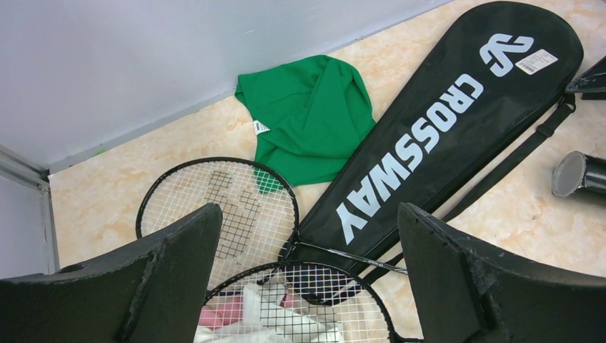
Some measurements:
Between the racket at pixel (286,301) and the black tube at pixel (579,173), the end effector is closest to the racket.
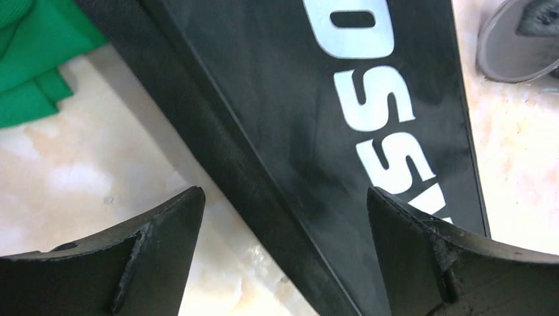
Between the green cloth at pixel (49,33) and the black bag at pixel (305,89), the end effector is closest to the black bag.
